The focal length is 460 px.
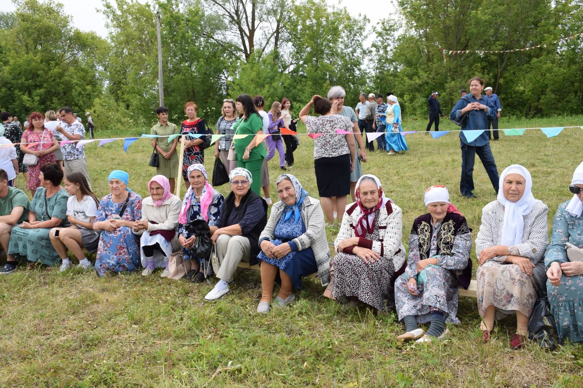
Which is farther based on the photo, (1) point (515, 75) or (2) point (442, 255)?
(1) point (515, 75)

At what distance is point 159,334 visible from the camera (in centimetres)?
383

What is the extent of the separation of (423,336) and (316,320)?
907mm

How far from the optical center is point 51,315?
13.9 ft

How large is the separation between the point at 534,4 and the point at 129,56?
2851 centimetres

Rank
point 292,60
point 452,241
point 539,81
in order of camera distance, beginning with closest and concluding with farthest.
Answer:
1. point 452,241
2. point 539,81
3. point 292,60

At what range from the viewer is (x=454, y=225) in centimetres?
381

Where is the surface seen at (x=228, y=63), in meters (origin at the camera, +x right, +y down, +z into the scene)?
(-4.34, -8.93, 31.86)

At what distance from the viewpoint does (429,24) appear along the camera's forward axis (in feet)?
81.0

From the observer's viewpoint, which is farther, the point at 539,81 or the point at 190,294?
the point at 539,81

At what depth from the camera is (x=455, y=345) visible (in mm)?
3330

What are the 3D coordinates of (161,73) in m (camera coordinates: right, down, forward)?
(-5.94, -5.49, 21.17)

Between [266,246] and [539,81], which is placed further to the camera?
[539,81]

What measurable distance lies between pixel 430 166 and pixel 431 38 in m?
18.5

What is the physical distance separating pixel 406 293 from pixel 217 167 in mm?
4187

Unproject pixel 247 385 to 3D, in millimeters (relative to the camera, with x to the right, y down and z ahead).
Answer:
(-288, 1271, 3072)

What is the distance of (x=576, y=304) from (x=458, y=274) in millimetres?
872

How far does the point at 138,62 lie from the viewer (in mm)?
37000

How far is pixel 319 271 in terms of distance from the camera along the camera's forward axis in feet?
14.5

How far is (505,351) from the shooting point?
325cm

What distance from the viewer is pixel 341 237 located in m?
4.21

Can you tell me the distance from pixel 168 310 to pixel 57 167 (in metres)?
2.62

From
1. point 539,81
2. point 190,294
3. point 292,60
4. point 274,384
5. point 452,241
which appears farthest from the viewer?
point 292,60
